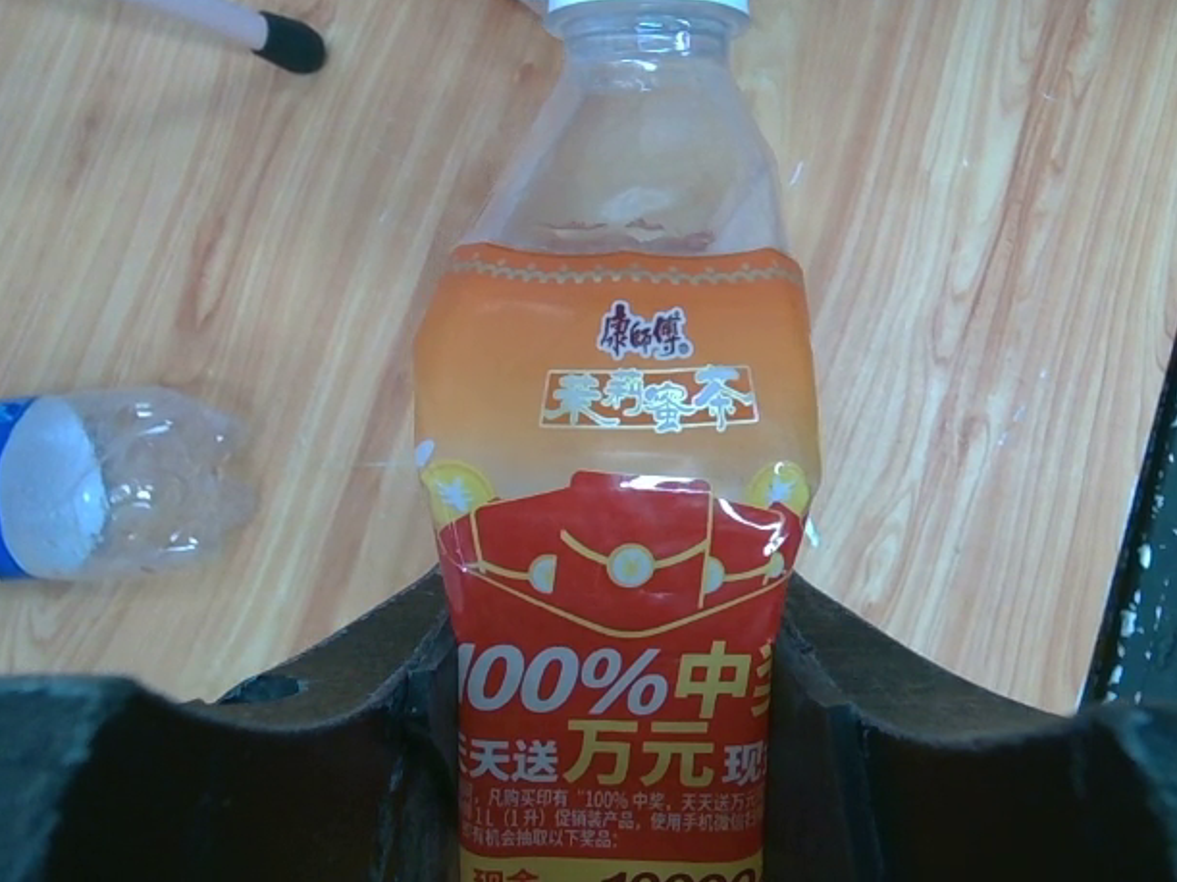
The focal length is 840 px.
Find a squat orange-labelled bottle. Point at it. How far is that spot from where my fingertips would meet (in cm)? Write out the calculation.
Where the fingertips would meet: at (617, 527), depth ~ 14.9 cm
Squat orange-labelled bottle: at (619, 420), depth ~ 8.9 cm
Ahead = object depth - fingertip depth = 8.9 - 14.9 = -6.0 cm
Right of the fingertips ~ 0.1 cm
Down from the fingertips ~ -1.8 cm
Straight-line distance = sqrt(ahead**2 + right**2 + down**2) = sqrt((-6.0)**2 + 0.1**2 + (-1.8)**2) = 6.3 cm
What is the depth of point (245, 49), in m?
0.353
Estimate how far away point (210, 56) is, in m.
0.355
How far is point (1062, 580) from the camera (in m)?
0.282
